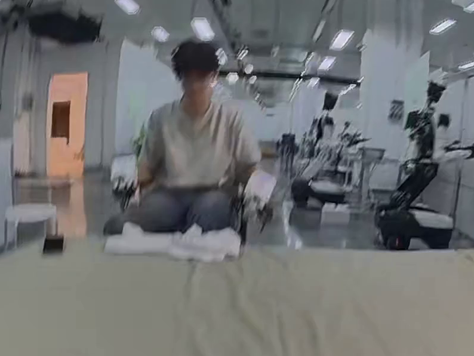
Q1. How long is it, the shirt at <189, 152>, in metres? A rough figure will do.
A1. 0.5 meters.

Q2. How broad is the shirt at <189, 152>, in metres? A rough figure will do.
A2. 0.3 meters.

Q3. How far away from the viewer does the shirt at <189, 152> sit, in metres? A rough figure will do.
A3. 1.5 meters.

